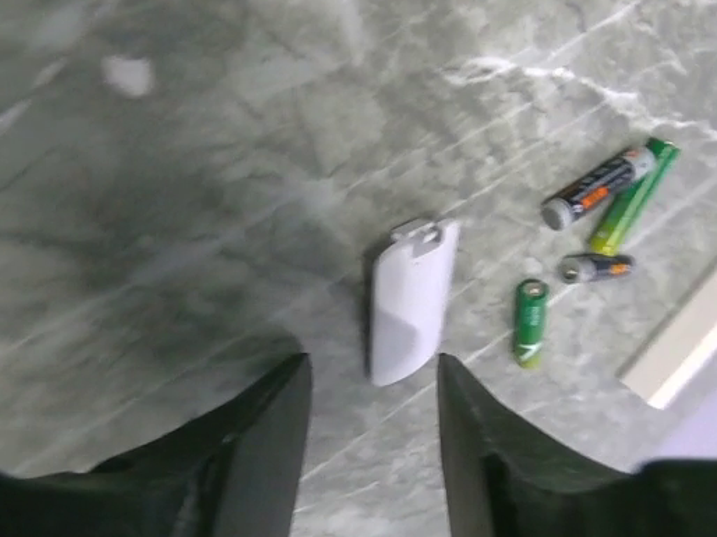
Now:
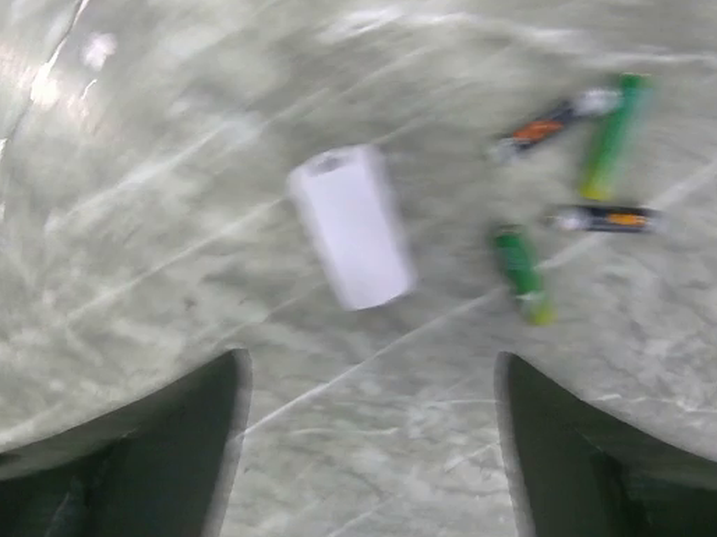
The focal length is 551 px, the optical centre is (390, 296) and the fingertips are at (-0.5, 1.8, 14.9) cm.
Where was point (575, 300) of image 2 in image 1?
[548, 335]
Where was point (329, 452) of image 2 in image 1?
[309, 524]
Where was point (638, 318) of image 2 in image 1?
[580, 340]
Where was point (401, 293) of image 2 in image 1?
[425, 361]
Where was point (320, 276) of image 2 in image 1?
[355, 356]
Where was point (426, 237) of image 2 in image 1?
[462, 298]
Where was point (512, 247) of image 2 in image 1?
[535, 306]
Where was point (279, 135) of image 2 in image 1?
[366, 199]
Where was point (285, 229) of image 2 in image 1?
[328, 315]
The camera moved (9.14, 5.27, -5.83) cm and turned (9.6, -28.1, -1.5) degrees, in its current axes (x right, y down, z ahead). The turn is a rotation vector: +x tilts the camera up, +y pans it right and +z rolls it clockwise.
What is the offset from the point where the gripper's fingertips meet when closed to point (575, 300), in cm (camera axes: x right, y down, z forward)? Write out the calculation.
Match in image 1: (548, 335)
Lens distortion: small
With the camera's turn undone = (548, 335) rotated by (-9.6, 28.1, 1.5) degrees = (935, 473)
Parallax in x = 935 − 575 = 360 px
Pixels from centre = 935 − 390 = 545 px
Depth = (focal length × move right − pixels from centre × move ahead) / parallax = (551 × 9.14 − 545 × (-5.83)) / 360 = (5036.14 − (-3177.35)) / 360 = 8213.49 / 360 = 22.8 cm
Right of the camera = (x − centre x) × depth / focal length = (575 − 390) × 22.8 / 551 = 7.7 cm
Down from the camera = (y − centre y) × depth / focal length = (300 − 296) × 22.8 / 551 = 0.2 cm
From the fingertips = (right, down, depth) − fingertips = (7.7, 0.2, 22.8) − (-0.5, 1.8, 14.9) = (8.2, -1.6, 7.9) cm
Between the fingers? no
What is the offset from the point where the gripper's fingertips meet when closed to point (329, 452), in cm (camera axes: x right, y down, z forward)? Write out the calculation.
Match in image 1: (309, 524)
Lens distortion: small
With the camera's turn undone = (309, 524) rotated by (-9.6, 28.1, 1.5) degrees = (585, 659)
Parallax in x = 585 − 329 = 256 px
Pixels from centre = 585 − 390 = 195 px
Depth = (focal length × move right − pixels from centre × move ahead) / parallax = (551 × 9.14 − 195 × (-5.83)) / 256 = (5036.14 − (-1136.85)) / 256 = 6172.99 / 256 = 24.1 cm
Right of the camera = (x − centre x) × depth / focal length = (329 − 390) × 24.1 / 551 = -2.7 cm
Down from the camera = (y − centre y) × depth / focal length = (452 − 296) × 24.1 / 551 = 6.8 cm
From the fingertips = (right, down, depth) − fingertips = (-2.7, 6.8, 24.1) − (-0.5, 1.8, 14.9) = (-2.2, 5.0, 9.2) cm
Between the fingers? no
